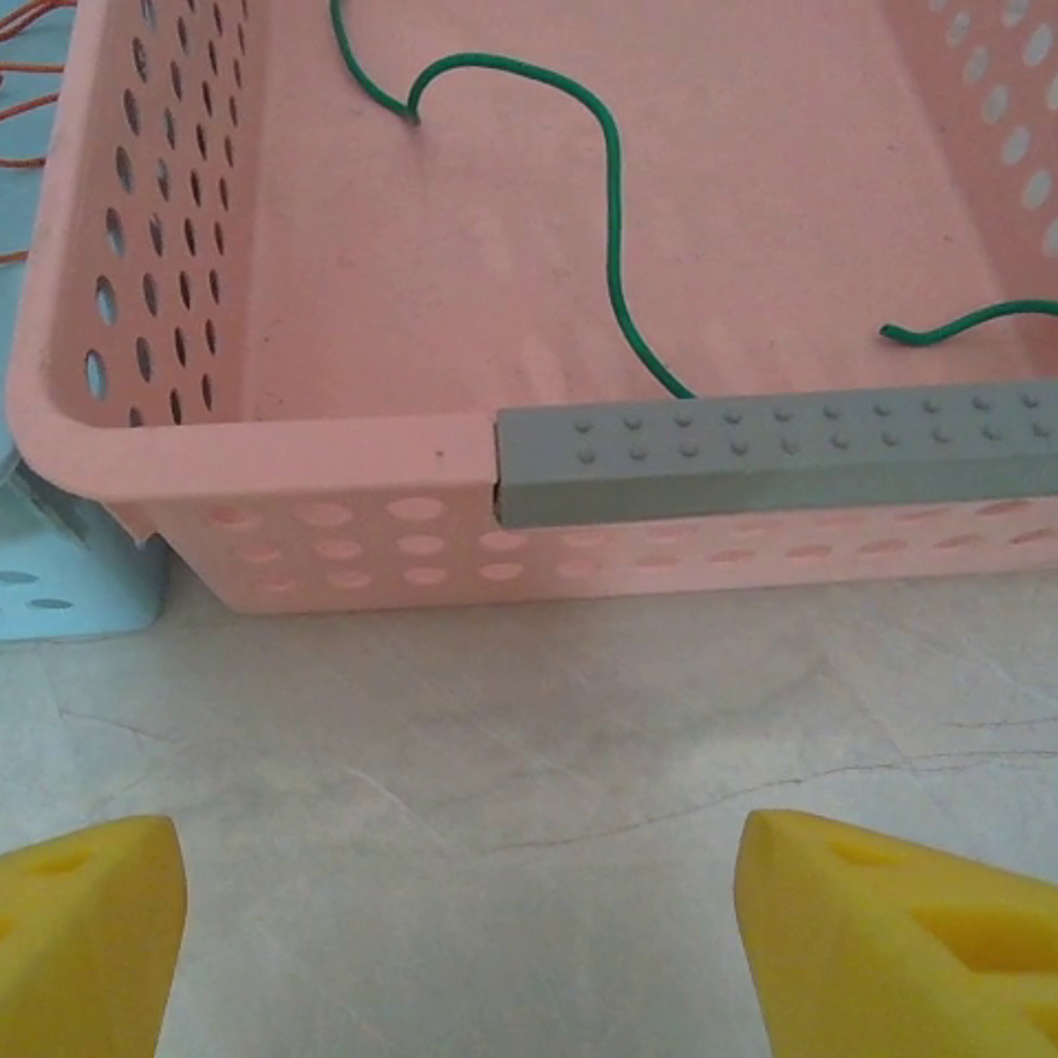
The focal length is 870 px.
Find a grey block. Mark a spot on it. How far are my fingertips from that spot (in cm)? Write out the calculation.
Where the fingertips would meet: at (457, 858), depth ≈ 9.3 cm
Grey block: at (594, 463), depth ≈ 10.7 cm
Ahead = object depth − fingertip depth = 10.7 − 9.3 = 1.4 cm
Right of the fingertips ≈ 1.7 cm
Down from the fingertips ≈ -4.4 cm
Distance = √(ahead² + right² + down²) = √(1.4² + 1.7² + (-4.4)²) = 4.9 cm
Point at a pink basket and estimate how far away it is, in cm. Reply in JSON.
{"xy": [294, 296], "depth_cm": 22.4}
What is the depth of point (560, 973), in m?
0.157
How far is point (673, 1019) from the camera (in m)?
0.153
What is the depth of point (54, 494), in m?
0.134
